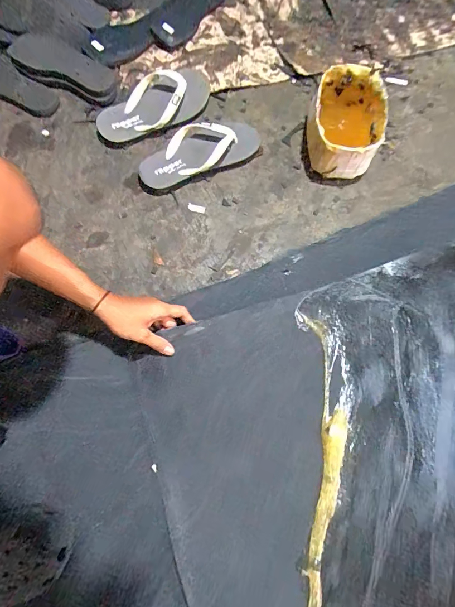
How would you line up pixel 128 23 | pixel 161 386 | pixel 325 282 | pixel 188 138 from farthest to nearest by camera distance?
pixel 128 23, pixel 188 138, pixel 325 282, pixel 161 386

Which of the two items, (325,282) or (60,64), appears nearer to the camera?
(325,282)

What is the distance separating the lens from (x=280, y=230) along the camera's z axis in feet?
2.113

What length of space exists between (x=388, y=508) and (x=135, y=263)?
1.833ft

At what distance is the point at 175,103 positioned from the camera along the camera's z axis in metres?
0.661

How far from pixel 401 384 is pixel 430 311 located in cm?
13.8

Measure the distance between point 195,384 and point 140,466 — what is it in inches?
5.64

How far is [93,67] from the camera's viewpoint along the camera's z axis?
0.704 m

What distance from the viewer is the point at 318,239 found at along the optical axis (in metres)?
0.629

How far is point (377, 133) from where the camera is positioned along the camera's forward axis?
2.017ft

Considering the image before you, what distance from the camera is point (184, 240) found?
63.0 centimetres

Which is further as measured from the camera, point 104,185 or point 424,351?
point 104,185

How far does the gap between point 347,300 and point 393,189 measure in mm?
275

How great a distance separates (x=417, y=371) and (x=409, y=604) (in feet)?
1.027

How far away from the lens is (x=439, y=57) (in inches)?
31.28

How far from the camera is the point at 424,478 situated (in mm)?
499

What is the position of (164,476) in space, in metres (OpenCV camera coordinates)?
(-0.093, 0.254, 0.494)

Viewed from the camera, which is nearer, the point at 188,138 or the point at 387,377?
the point at 387,377

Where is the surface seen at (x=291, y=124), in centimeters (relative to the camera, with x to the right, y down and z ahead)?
(13.4, -37.4, 70.3)

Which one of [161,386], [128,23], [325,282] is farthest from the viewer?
[128,23]

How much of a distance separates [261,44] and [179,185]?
397 millimetres

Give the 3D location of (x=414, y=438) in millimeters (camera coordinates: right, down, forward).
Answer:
(288, 209, 518)

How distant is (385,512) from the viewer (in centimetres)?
48.7
